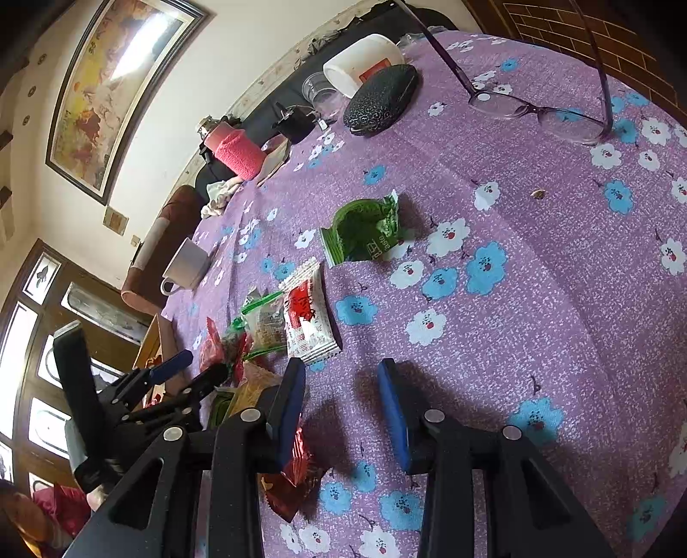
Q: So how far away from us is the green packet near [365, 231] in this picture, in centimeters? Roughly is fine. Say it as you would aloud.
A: Sixteen centimetres.
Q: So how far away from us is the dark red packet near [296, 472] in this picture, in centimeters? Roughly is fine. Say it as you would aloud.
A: Eleven centimetres.
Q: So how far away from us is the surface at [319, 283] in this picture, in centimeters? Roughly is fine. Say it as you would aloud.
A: Nineteen centimetres.
